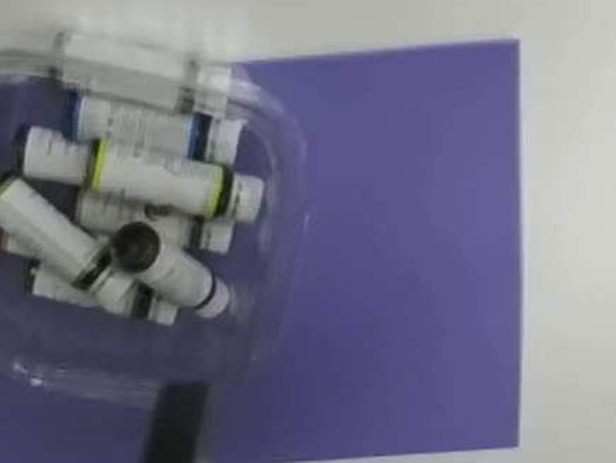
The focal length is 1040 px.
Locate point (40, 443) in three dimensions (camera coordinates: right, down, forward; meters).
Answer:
(-0.161, 0.128, 0.618)

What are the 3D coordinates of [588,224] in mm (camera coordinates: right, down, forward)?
(141, -3, 530)

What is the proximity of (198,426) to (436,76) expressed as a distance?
0.366m

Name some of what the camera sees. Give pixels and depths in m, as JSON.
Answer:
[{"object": "plastic container", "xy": [44, 349], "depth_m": 0.577}, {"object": "purple sheet", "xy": [409, 245], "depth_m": 0.537}]

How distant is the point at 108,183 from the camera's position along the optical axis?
1.515 ft

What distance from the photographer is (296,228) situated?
20.90 inches

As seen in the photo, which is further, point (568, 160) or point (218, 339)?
point (218, 339)

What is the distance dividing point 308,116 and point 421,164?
61 millimetres

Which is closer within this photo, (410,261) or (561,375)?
(410,261)

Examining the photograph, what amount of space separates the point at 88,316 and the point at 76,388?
5.4 centimetres

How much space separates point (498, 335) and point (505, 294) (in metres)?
0.029

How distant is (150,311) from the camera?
0.529m

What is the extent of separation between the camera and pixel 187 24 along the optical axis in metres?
0.473

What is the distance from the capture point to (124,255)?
479 mm

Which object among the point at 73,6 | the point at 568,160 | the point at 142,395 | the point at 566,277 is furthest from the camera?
the point at 142,395

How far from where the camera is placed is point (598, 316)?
563 millimetres

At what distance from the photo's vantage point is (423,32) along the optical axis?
474 millimetres

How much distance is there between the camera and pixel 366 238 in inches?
21.04
